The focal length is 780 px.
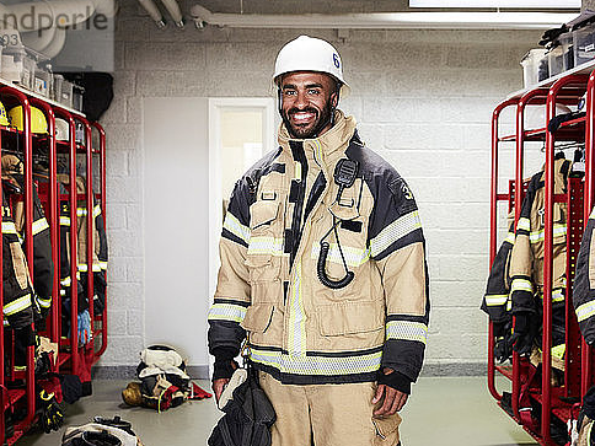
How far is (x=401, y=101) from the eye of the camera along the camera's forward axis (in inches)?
245

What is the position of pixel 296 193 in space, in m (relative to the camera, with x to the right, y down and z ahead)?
(0.00, -0.10, 2.77)

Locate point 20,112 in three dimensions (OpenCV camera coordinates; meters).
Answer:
(-1.61, -0.64, 4.52)

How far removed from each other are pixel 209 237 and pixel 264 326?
11.2 feet

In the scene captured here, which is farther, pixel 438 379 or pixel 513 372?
pixel 438 379

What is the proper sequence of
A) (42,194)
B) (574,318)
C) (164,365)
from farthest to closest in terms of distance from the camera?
(164,365) → (42,194) → (574,318)

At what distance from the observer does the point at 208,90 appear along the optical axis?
20.1 ft

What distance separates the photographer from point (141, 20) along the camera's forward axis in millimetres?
6122

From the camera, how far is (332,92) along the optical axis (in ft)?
9.37

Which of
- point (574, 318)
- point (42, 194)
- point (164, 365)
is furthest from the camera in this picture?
point (164, 365)

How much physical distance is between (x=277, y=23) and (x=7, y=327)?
2.96 meters

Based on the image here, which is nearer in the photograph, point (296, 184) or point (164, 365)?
point (296, 184)

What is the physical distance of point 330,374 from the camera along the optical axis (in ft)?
8.58

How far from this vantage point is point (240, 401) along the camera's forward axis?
2.73m

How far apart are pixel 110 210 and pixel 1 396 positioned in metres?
2.67

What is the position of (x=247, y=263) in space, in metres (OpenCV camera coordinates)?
(-0.18, 0.15, 2.81)

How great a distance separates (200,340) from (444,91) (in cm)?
276

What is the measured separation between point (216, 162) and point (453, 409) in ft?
8.36

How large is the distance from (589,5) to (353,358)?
2698 mm

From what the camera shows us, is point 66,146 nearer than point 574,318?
No

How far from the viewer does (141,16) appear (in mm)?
6118

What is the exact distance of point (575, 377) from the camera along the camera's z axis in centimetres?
395

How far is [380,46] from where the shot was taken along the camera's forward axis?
6215 millimetres
